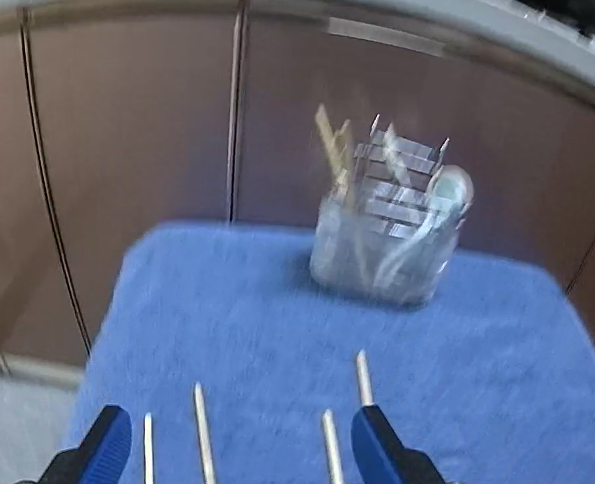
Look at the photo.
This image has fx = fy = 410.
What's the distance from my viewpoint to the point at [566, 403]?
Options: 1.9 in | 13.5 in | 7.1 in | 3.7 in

13.5 in

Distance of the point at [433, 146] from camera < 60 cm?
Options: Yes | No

Yes

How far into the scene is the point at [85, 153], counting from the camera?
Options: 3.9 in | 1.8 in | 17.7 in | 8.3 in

17.7 in

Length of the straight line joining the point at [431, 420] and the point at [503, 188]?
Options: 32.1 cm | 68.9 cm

32.1 cm

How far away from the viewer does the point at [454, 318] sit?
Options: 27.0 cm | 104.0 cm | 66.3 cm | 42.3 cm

42.3 cm

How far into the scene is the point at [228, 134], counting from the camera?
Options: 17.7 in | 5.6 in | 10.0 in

17.7 in

